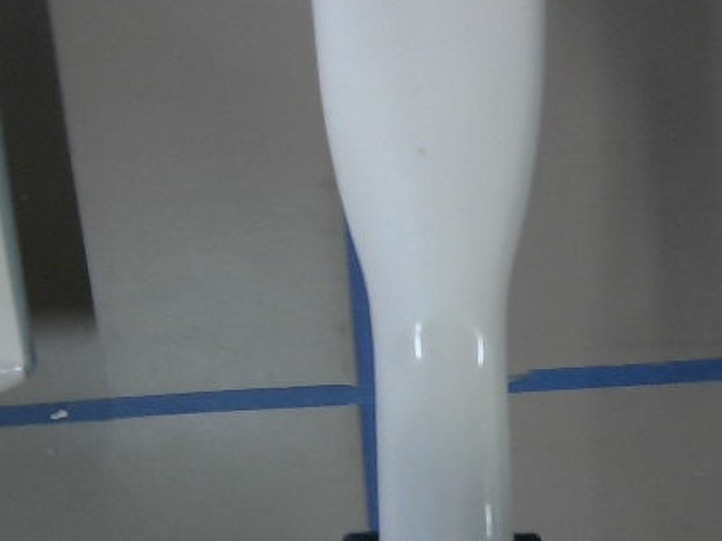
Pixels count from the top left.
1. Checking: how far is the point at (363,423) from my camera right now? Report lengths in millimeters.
353mm or so.
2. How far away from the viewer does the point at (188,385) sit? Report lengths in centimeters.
35.8cm, roughly.
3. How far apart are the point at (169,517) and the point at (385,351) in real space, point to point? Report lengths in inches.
The distance is about 10.3in.
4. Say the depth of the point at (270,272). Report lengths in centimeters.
It's roughly 34.4cm from the lens.
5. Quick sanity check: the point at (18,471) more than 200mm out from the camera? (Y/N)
Y.
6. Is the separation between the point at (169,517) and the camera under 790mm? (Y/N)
Y.
